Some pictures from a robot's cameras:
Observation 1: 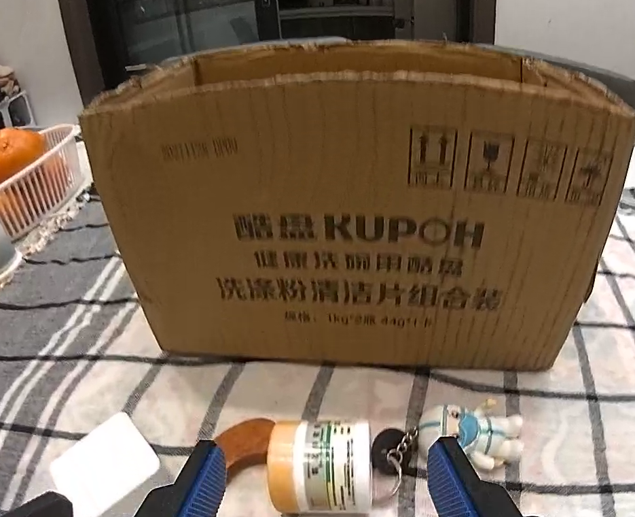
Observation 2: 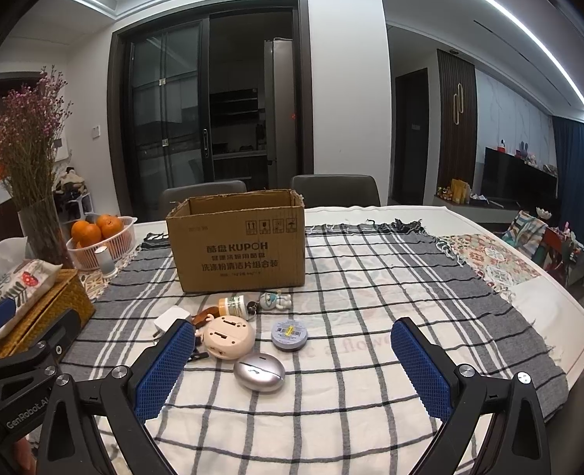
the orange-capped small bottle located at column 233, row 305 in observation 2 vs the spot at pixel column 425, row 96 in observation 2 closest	the orange-capped small bottle located at column 233, row 305 in observation 2
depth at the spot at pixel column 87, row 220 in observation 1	410 mm
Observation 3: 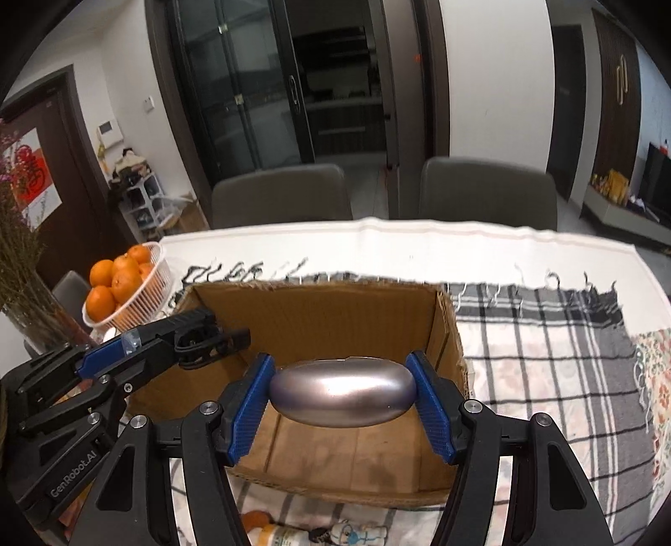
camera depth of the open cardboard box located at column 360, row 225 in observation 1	168 mm
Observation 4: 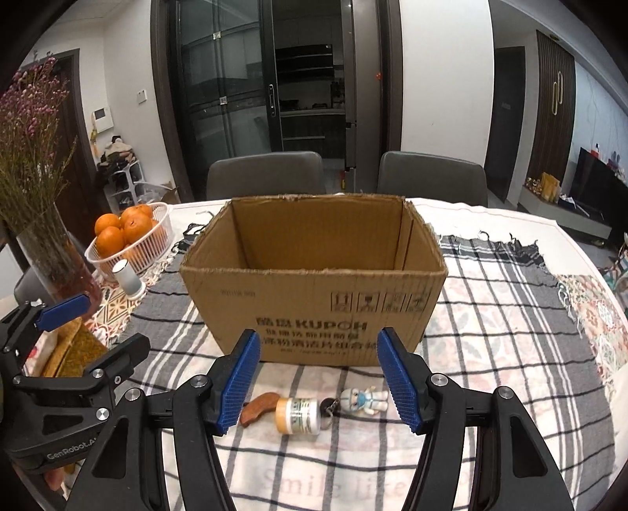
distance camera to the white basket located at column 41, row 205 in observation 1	424 mm
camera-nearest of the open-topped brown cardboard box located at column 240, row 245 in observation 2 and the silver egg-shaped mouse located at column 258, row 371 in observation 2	the silver egg-shaped mouse
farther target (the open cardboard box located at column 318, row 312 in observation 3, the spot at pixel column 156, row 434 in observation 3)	the open cardboard box located at column 318, row 312 in observation 3
